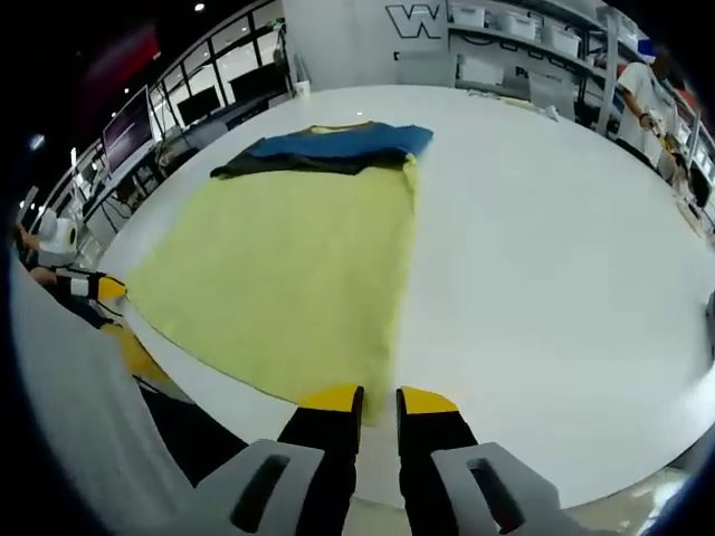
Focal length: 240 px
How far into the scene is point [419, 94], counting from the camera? Approx. 59.6 cm
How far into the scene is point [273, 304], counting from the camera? Approx. 16.6 cm
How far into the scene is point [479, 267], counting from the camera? Approx. 16.8 cm
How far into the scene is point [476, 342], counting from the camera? Approx. 13.5 cm
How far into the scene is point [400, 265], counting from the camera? Approx. 17.4 cm
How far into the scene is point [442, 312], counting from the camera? Approx. 15.0 cm
